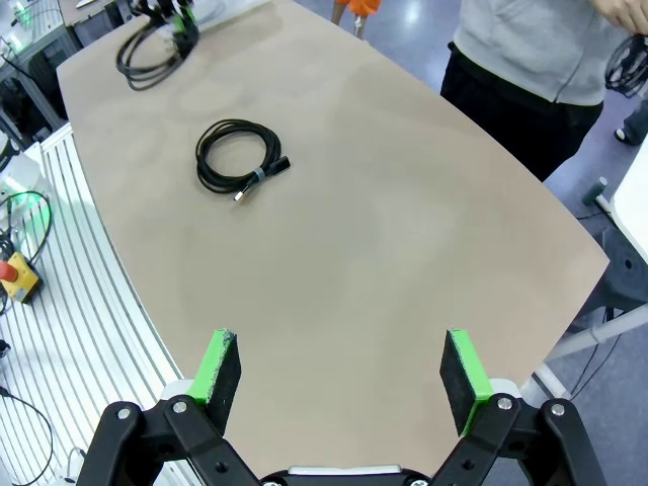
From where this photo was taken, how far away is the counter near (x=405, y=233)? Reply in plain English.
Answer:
The counter near (x=405, y=233) sits 48.8 cm from the camera.
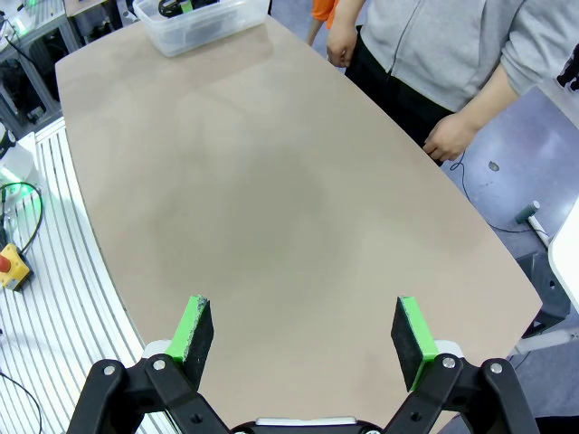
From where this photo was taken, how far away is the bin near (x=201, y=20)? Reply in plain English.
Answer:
The bin near (x=201, y=20) sits 61.9 cm from the camera.
